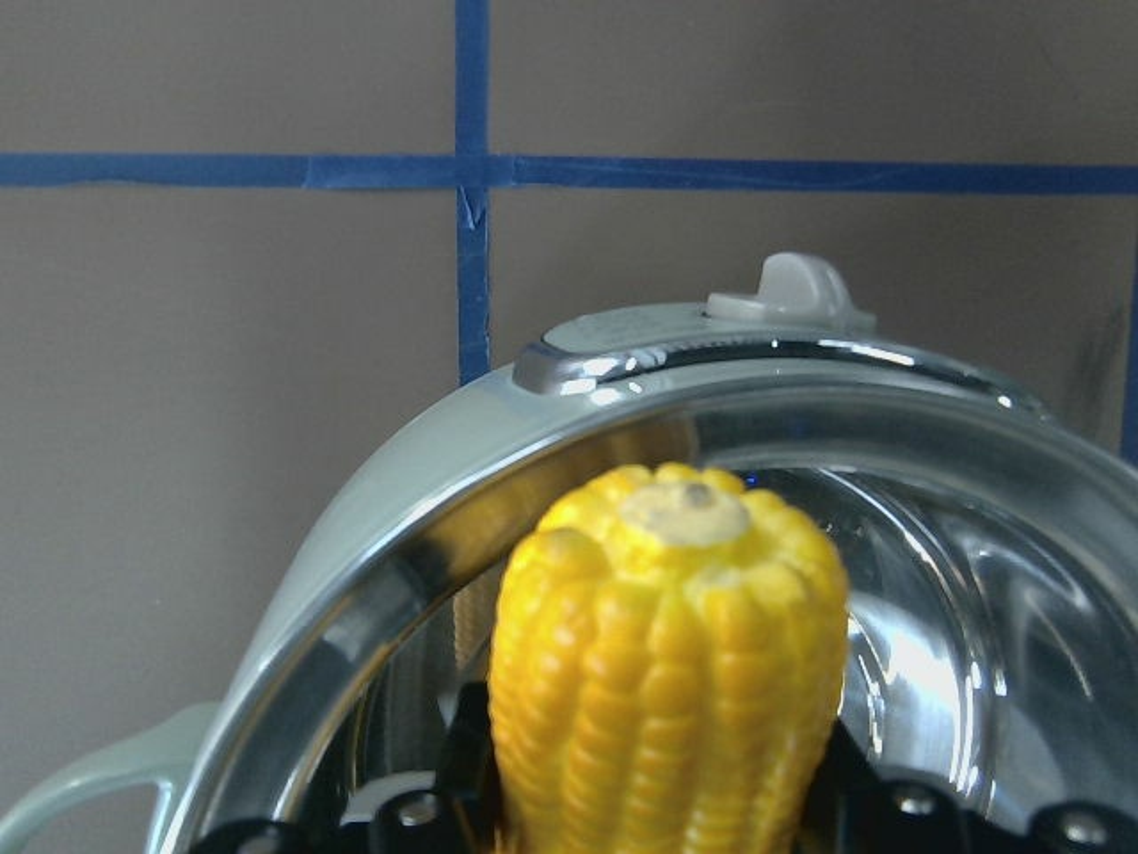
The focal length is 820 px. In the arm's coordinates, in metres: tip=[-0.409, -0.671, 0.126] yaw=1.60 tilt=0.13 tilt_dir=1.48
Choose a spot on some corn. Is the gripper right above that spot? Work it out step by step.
Corn: at (669, 648)
Spot straight below the gripper: (637, 725)
Error right in the image ~ -0.004 m
Error up in the image ~ 0.034 m
Image right, in the arm's axes = (cos(yaw), sin(yaw)) = (cos(1.60), sin(1.60)) = (-0.029, 1.000)
Image up, in the arm's axes = (-sin(yaw), cos(yaw)) = (-1.000, -0.029)
Move = error right * image right + error up * image up = -0.004 * (-0.029, 1.000) + 0.034 * (-1.000, -0.029) = (-0.034, -0.005) m
Target = tip + move = (-0.409, -0.671) + (-0.034, -0.005) = (-0.443, -0.676) m
Length of the move = sqrt((-0.034)**2 + (-0.005)**2) = 0.034 m
Lined up (within 0.02 m)? 0.034 >= 0.02, so no
